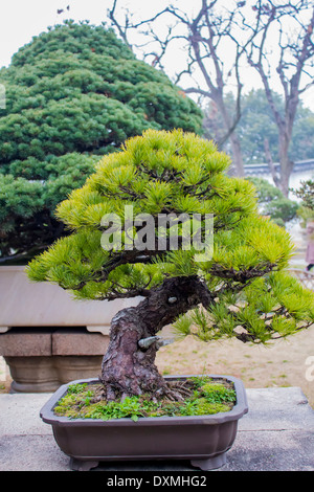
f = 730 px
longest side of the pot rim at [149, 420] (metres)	0.57
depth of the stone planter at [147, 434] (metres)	1.96
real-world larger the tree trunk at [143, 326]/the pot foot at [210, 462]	tree trunk
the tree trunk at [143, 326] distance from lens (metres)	2.22
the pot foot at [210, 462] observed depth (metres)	2.02
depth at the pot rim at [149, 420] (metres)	1.94
